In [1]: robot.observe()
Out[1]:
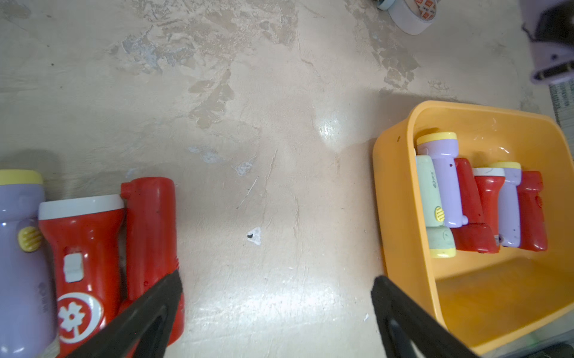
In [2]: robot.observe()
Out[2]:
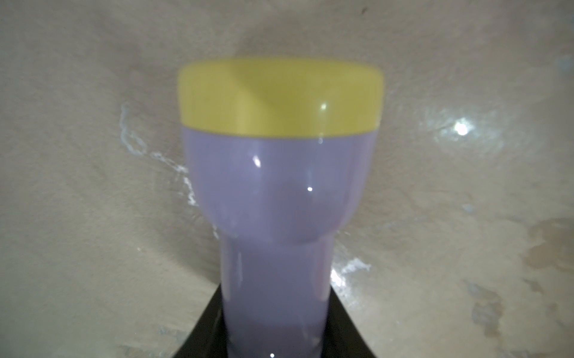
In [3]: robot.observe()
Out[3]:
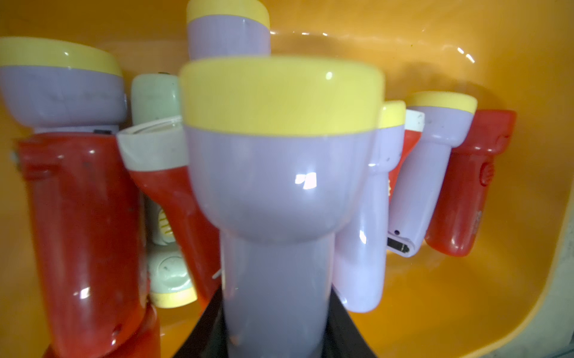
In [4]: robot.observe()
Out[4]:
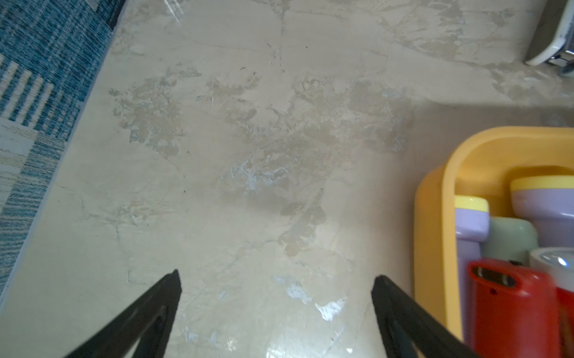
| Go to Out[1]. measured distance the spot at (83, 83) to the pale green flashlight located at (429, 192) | 39.4 cm. |
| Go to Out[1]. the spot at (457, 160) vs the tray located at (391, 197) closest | The tray located at (391, 197). |
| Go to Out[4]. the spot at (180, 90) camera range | 27.1 cm. |
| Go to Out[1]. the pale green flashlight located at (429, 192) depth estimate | 25.2 cm. |
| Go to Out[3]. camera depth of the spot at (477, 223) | 18.6 cm. |
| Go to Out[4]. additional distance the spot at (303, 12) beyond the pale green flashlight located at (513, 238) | 12.5 cm. |
